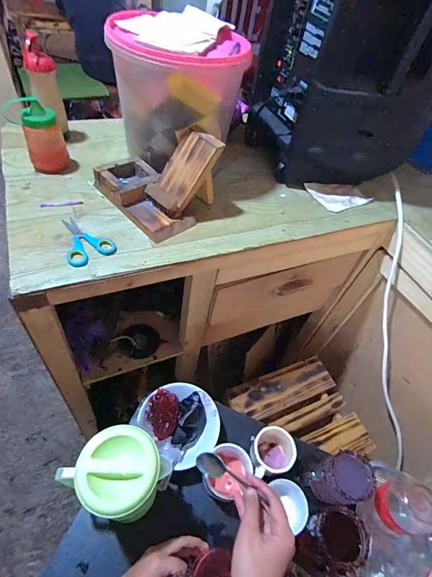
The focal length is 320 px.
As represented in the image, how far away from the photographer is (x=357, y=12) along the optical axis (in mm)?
522

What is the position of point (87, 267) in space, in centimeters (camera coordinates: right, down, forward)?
(-20.7, -3.4, 51.7)

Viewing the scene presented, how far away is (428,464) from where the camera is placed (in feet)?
2.634

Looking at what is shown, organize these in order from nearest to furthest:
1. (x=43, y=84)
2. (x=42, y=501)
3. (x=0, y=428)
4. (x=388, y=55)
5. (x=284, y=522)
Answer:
1. (x=284, y=522)
2. (x=388, y=55)
3. (x=43, y=84)
4. (x=42, y=501)
5. (x=0, y=428)

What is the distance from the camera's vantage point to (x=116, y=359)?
0.784 meters

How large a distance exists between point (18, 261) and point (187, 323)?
0.345 m

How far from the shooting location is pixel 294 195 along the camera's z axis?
730 mm

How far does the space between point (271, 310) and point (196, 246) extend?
39.9 cm

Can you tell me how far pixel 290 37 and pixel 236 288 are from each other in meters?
0.517

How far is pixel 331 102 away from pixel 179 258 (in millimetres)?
422

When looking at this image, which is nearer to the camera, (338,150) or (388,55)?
(388,55)

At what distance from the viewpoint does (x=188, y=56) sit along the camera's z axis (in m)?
0.502

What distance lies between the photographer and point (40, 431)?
1.295 meters

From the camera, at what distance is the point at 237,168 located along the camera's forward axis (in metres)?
0.753

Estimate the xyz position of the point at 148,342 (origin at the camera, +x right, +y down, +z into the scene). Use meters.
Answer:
(-0.173, 0.139, 0.825)

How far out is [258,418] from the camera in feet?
2.674

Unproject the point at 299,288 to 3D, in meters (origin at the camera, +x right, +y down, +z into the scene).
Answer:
(0.196, -0.001, 0.760)

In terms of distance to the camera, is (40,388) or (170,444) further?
(40,388)

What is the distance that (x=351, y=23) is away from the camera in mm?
534

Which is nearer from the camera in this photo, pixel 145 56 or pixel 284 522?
pixel 284 522

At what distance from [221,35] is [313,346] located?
0.883 metres

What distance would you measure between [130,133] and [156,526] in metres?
0.747

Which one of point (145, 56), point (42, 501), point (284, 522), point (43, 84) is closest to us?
point (284, 522)
